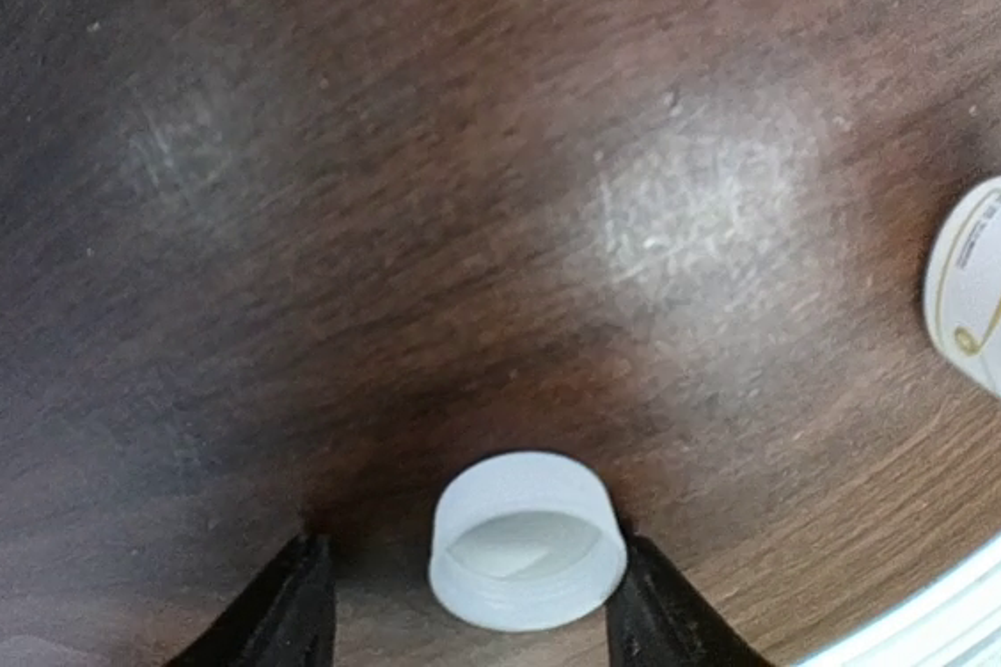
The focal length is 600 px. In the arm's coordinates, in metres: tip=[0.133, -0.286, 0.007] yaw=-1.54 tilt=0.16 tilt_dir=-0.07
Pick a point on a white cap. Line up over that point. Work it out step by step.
White cap: pixel (529, 550)
Where the gripper would land: (471, 567)
Error right in the image ≈ 0.009 m
Error up in the image ≈ 0.010 m
Image right, in the arm's axes = (cos(yaw), sin(yaw)) = (cos(-1.54), sin(-1.54)) = (0.031, -1.000)
Image up, in the arm's axes = (-sin(yaw), cos(yaw)) = (1.000, 0.031)
Move = error right × image right + error up × image up = 0.009 × (0.031, -1.000) + 0.010 × (1.000, 0.031) = (0.010, -0.009) m
Goal = tip + move = (0.133, -0.286) + (0.010, -0.009) = (0.143, -0.295) m
Length of the move = √(0.010² + (-0.009)²) = 0.013 m
Lined up already (within 0.02 m)? 0.013 < 0.02, so yes
